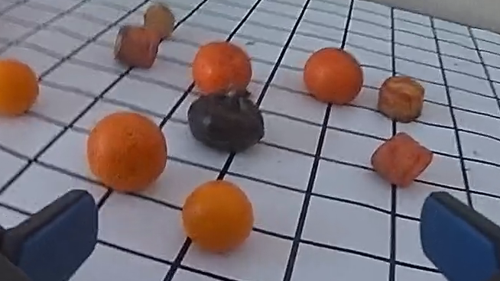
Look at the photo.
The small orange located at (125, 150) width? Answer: ~4.0 centimetres
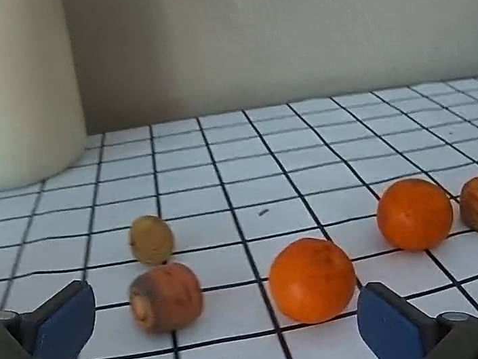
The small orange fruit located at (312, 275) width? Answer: ~3.9 centimetres
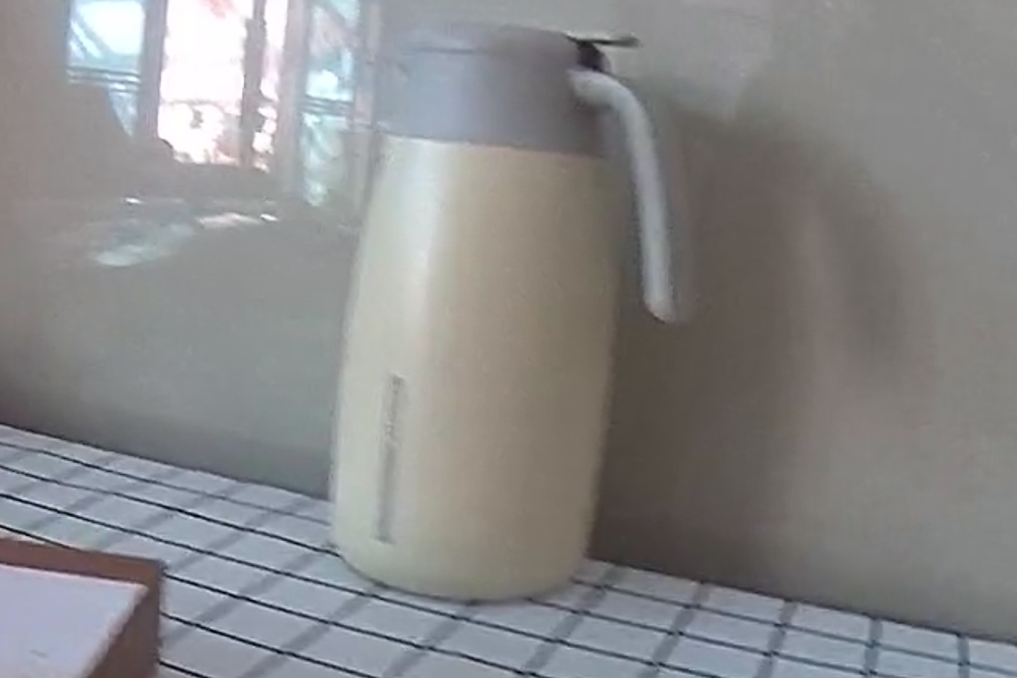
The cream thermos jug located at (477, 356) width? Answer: ~13.0 centimetres
